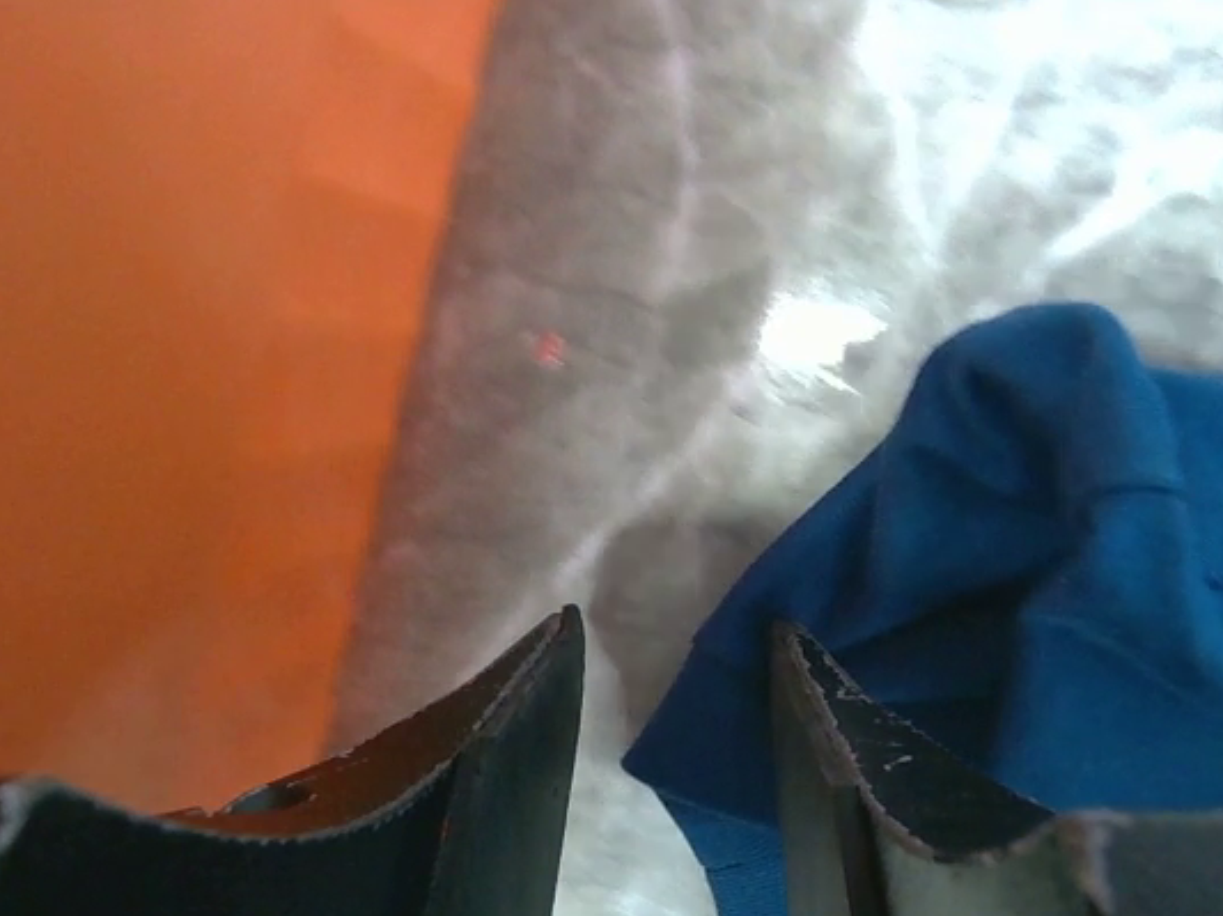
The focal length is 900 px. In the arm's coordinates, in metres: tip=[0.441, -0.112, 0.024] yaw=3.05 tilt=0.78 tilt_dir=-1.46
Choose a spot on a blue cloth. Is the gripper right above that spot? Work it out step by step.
Blue cloth: at (1143, 588)
Where the gripper would land: (687, 625)
Offset right in the image ≈ 0.070 m
Offset up in the image ≈ 0.012 m
Image right, in the arm's axes = (cos(yaw), sin(yaw)) = (cos(3.05), sin(3.05)) = (-0.996, 0.091)
Image up, in the arm's axes = (-sin(yaw), cos(yaw)) = (-0.091, -0.996)
Move = offset right · image right + offset up · image up = 0.070 · (-0.996, 0.091) + 0.012 · (-0.091, -0.996) = (-0.071, -0.006) m
Target = tip + move = (0.441, -0.112) + (-0.071, -0.006) = (0.370, -0.118) m
Distance to move = √((-0.071)² + (-0.006)²) = 0.071 m
Lined up (within 0.02 m)? 0.071 ≥ 0.02, so no
